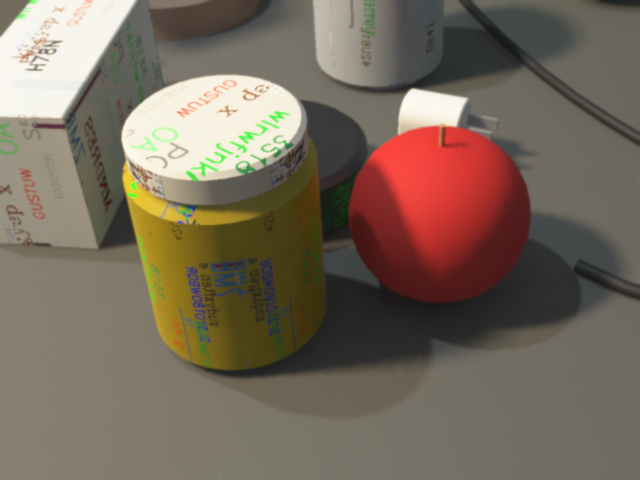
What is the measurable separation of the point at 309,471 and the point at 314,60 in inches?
12.36

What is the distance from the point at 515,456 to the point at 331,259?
0.448ft

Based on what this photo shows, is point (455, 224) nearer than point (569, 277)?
Yes

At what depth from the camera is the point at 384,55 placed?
539mm

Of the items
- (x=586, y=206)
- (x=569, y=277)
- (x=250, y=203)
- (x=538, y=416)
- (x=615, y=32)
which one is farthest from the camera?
(x=615, y=32)

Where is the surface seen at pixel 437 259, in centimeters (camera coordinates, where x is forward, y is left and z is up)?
(37.6, -4.8, -0.8)

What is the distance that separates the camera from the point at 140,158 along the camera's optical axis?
336 mm

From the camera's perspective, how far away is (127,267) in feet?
1.474

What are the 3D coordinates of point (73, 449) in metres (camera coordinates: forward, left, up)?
(0.368, 0.098, -0.084)

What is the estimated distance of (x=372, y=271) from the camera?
404mm

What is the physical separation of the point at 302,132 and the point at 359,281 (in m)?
0.109

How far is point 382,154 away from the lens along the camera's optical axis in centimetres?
39.5

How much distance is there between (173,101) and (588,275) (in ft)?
0.667

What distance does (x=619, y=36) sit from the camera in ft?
1.957

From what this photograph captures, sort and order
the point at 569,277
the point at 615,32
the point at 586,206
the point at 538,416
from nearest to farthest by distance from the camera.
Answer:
the point at 538,416 → the point at 569,277 → the point at 586,206 → the point at 615,32

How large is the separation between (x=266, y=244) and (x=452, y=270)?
8.1 centimetres

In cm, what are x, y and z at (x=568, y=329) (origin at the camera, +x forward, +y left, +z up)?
(40.4, -10.9, -3.9)

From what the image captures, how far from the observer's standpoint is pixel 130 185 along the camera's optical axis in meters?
0.353

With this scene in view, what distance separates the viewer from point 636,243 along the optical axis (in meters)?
0.444

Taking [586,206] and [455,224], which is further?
[586,206]

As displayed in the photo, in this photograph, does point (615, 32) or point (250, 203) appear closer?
point (250, 203)

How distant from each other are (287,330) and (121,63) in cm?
18.3

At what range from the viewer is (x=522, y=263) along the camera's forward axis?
437mm
